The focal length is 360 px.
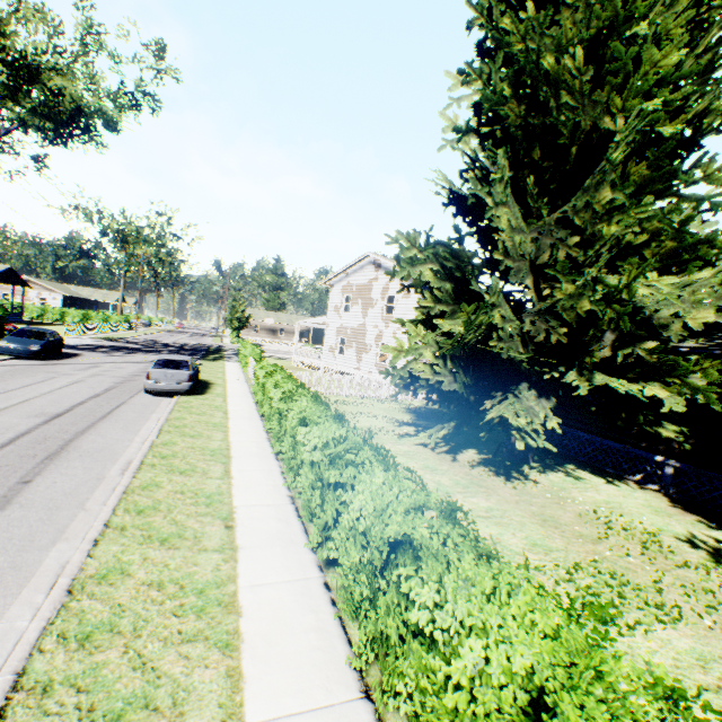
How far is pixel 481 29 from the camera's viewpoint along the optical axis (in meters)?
11.4

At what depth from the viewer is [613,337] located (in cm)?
920

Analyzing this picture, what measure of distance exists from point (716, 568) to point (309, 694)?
8193 mm

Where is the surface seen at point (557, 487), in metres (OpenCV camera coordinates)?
(5.69, 3.67, 10.44)

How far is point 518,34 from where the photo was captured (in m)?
9.13

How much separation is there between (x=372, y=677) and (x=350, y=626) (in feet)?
2.18

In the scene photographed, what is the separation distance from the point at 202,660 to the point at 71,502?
4.52 meters

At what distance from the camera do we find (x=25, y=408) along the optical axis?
1130cm

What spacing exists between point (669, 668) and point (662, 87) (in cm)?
1231

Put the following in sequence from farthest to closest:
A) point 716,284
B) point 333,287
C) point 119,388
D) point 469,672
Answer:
point 333,287 > point 119,388 > point 716,284 > point 469,672

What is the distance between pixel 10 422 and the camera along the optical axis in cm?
995

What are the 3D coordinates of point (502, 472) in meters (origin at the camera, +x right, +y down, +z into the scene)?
(4.40, 3.45, 11.22)

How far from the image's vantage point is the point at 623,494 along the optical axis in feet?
34.8

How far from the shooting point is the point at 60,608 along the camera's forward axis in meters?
4.05

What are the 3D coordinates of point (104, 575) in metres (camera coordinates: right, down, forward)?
(-3.29, 2.76, 4.63)

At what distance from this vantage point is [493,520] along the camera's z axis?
784 centimetres

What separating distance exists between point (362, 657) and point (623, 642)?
12.1ft

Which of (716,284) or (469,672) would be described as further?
(716,284)

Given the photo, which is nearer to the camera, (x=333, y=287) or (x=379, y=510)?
(x=379, y=510)

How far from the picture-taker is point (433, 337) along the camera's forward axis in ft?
37.4

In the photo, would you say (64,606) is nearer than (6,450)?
Yes

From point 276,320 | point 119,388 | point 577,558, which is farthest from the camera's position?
point 276,320

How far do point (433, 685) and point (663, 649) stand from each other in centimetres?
418
